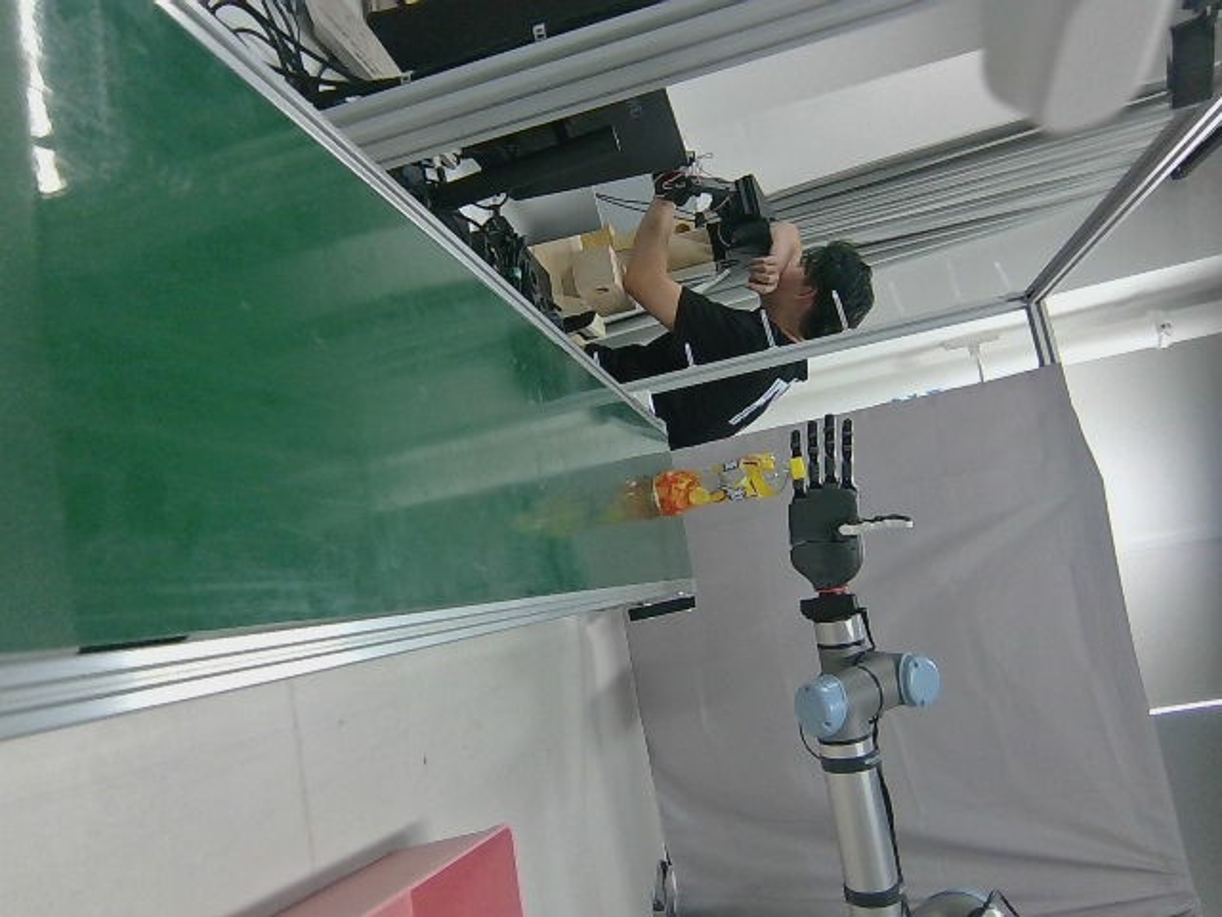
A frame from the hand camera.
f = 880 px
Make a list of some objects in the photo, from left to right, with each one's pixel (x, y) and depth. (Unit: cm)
cardboard box: [556, 256], 202.3 cm
cardboard box: [596, 274], 199.2 cm
black computer monitor: [636, 136], 134.3 cm
gray curtain: [1037, 776], 157.5 cm

